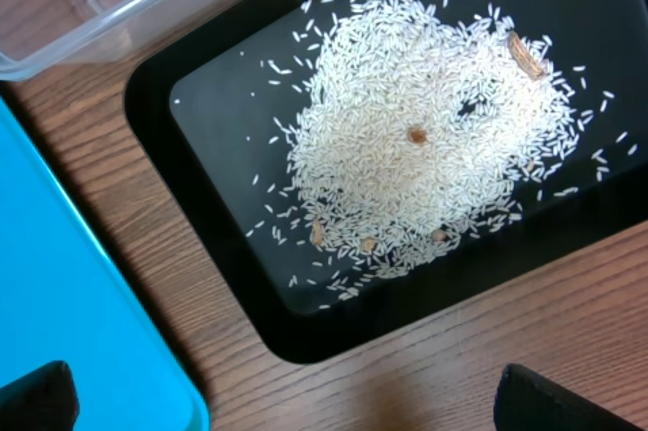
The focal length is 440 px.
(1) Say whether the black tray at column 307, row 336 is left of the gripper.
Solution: No
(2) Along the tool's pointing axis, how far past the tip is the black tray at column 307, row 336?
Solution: Roughly 15.7 cm ahead of the tips.
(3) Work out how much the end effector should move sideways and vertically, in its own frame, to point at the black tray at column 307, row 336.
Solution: You'd move 1.4 cm right and 11.2 cm down.
